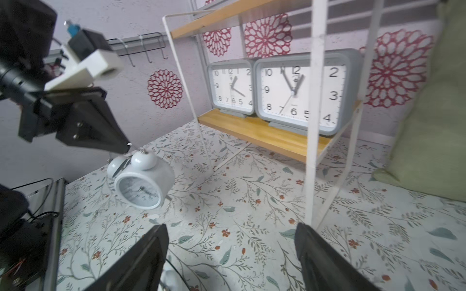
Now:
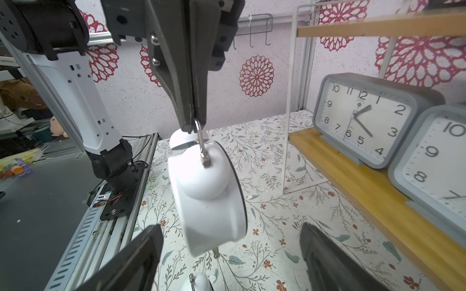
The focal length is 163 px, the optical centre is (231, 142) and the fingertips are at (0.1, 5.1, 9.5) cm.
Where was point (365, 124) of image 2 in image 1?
[238, 90]
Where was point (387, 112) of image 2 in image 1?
[244, 77]
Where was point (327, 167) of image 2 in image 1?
[229, 127]
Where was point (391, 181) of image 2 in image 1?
[259, 117]
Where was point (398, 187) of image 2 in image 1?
[263, 118]
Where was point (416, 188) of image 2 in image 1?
[270, 114]
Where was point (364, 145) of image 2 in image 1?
[243, 104]
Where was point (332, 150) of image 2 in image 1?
[228, 116]
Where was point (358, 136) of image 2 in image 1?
[238, 99]
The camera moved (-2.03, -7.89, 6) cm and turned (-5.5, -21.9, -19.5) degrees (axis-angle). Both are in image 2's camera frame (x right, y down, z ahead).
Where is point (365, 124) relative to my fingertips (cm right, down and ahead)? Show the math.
Match in image 1: (238, 90)
Lens distortion: small, but non-square pixels can throw off triangulation
Depth ≈ 24.2 cm
Right of the camera ≈ 20.0 cm
Down from the camera ≈ -2.5 cm
Offset = (right, down, depth) - fingertips = (20.0, -2.5, 24.2) - (0.1, 5.1, 9.5) = (19.9, -7.6, 14.7) cm
Between the fingers? no
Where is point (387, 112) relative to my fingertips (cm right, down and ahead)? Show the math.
Match in image 1: (244, 77)
Lens distortion: small, but non-square pixels can throw off triangulation
Depth ≈ 21.2 cm
Right of the camera ≈ 20.4 cm
Down from the camera ≈ -3.6 cm
Offset = (right, down, depth) - fingertips = (20.4, -3.6, 21.2) - (0.1, 5.1, 9.5) = (20.3, -8.7, 11.7) cm
Between the fingers? no
